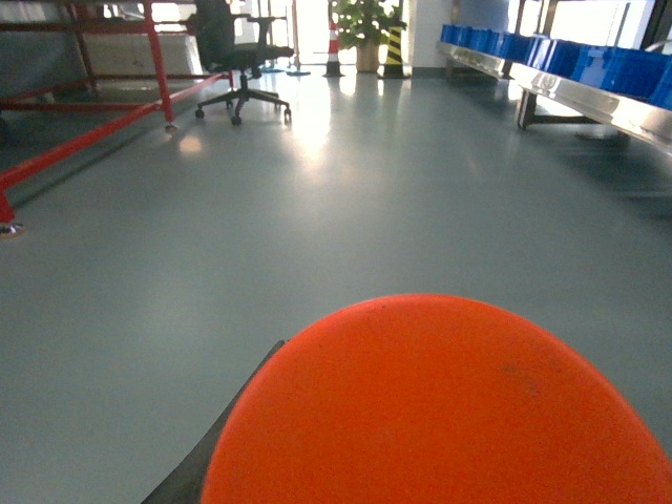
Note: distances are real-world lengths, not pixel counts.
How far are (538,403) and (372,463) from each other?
0.113 ft

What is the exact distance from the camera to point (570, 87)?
1775 mm

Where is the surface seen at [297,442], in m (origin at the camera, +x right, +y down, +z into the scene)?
(-0.009, 0.034, 0.078)

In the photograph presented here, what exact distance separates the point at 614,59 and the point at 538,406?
74.58 inches

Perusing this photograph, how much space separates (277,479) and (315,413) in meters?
0.013

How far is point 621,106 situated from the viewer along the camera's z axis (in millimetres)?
1461

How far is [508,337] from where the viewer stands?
87 millimetres

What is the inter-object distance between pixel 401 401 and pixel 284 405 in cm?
2.3

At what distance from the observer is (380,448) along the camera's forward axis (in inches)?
3.00

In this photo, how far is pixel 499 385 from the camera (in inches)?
3.27

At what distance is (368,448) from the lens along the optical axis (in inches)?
3.01

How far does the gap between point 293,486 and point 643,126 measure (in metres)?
1.679

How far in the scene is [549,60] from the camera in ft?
6.468

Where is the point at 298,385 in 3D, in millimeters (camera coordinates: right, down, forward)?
(-9, 26, 86)

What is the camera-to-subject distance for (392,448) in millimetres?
76

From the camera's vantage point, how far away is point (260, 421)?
0.267 feet

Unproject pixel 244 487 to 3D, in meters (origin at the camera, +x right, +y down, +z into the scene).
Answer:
(-0.017, 0.040, 0.073)
